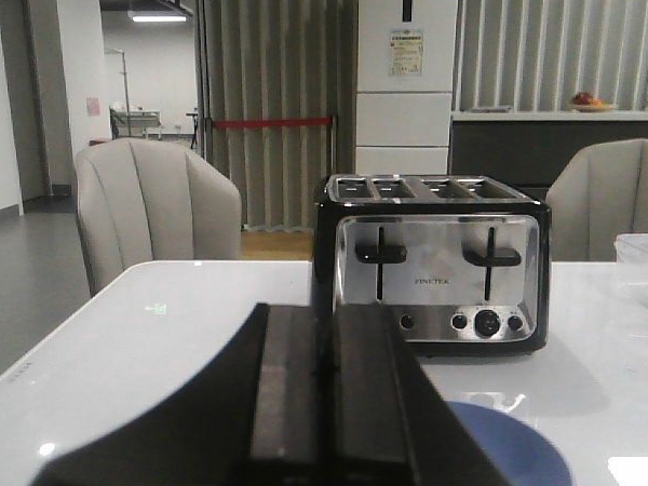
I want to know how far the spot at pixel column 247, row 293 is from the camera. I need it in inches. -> 31.3 in
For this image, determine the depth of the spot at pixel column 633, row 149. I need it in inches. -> 63.2 in
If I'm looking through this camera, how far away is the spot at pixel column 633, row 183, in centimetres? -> 160.5 cm
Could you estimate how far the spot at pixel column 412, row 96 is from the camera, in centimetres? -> 315.4 cm
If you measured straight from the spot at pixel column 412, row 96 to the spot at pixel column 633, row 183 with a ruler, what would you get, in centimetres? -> 174.7 cm
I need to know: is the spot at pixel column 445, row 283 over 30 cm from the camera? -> yes
